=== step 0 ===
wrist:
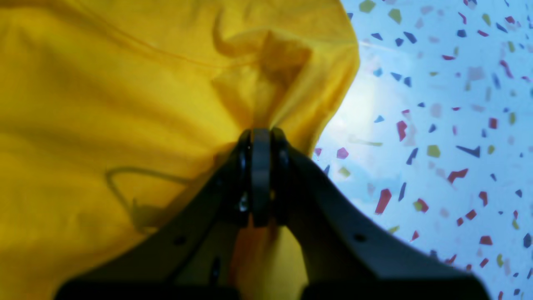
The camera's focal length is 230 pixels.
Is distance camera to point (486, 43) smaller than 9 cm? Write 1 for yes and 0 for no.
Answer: 0
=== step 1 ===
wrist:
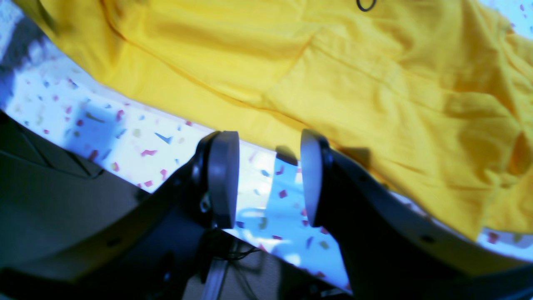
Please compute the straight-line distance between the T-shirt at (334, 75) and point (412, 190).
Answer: About 12.9 cm
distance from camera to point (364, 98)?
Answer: About 22.4 cm
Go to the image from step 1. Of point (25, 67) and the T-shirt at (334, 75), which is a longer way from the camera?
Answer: Point (25, 67)
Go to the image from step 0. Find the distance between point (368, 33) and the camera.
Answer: About 17.7 cm
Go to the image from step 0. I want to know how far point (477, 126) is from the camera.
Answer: About 19.0 cm
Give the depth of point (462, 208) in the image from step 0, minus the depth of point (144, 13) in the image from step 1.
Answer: -9.5 cm
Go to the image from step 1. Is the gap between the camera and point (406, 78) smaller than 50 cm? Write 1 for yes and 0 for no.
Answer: 1
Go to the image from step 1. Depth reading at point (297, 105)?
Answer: About 23.3 cm
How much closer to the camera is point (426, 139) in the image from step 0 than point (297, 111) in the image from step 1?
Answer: 5.2 cm
